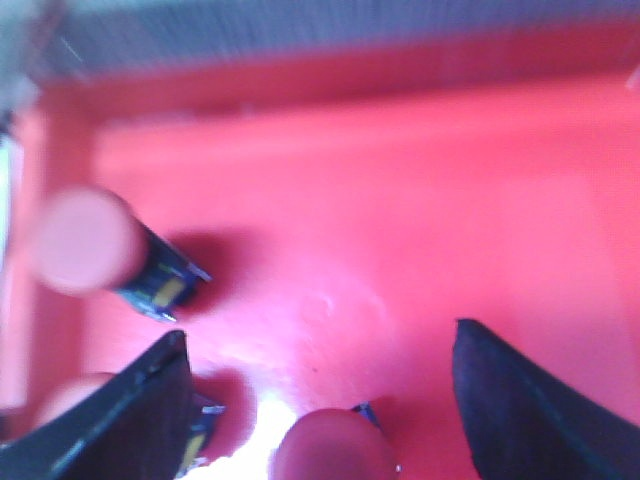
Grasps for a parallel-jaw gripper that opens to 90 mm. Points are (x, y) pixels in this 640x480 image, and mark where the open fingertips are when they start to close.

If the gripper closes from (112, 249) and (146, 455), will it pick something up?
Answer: No

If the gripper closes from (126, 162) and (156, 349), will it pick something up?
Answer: Yes

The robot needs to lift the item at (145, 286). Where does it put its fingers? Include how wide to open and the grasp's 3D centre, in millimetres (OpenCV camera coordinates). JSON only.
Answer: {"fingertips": [[81, 327], [158, 190]], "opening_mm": 60, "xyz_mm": [-77, 11, 196]}

